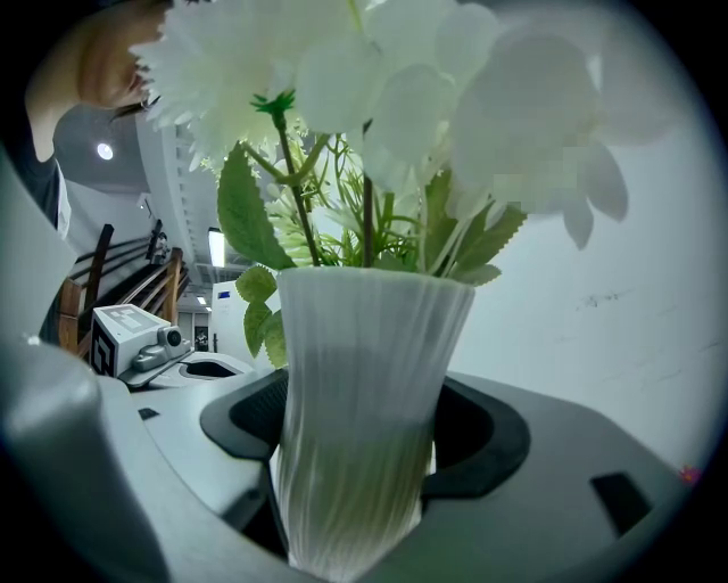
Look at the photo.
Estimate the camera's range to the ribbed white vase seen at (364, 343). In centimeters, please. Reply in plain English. In camera coordinates, the ribbed white vase seen at (364, 343) has a depth of 6.8 cm.
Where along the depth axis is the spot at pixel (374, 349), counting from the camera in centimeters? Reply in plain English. The z-distance from the camera to the spot at pixel (374, 349) is 6.9 cm.
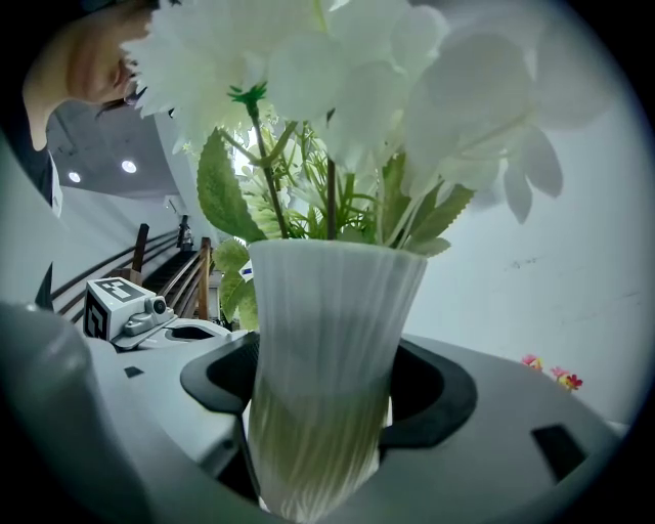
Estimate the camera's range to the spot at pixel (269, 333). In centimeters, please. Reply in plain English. In camera coordinates, the spot at pixel (269, 333) has a depth of 7.4 cm.
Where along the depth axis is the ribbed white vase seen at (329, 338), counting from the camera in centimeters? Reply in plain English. The z-distance from the camera to the ribbed white vase seen at (329, 338) is 6.9 cm.
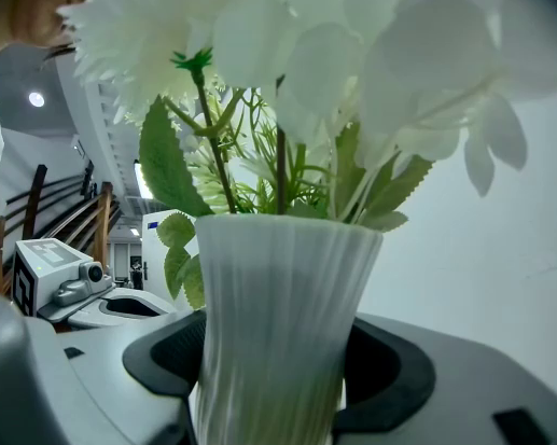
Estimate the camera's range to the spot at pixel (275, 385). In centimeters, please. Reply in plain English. In camera coordinates, the spot at pixel (275, 385) has a depth of 6.3 cm.
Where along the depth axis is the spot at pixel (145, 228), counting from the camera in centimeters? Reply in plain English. The z-distance from the camera to the spot at pixel (145, 228) is 298.1 cm.
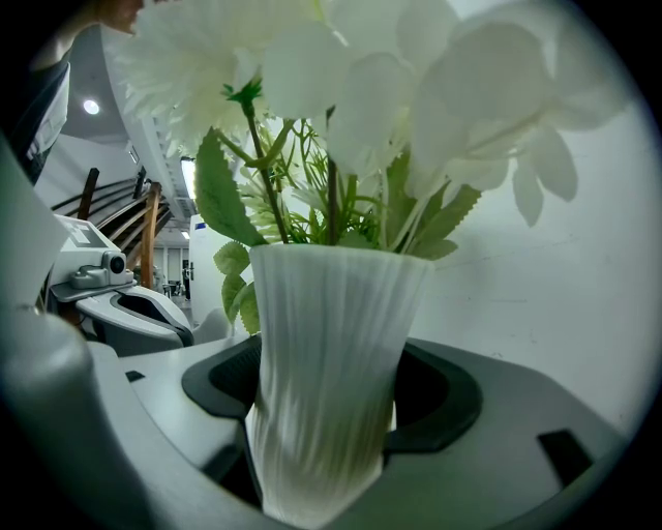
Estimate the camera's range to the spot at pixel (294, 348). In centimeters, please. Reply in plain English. In camera coordinates, the spot at pixel (294, 348) has a depth of 5.6 cm.
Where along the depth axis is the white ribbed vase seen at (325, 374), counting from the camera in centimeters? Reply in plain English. The z-distance from the camera to the white ribbed vase seen at (325, 374) is 5.5 cm.
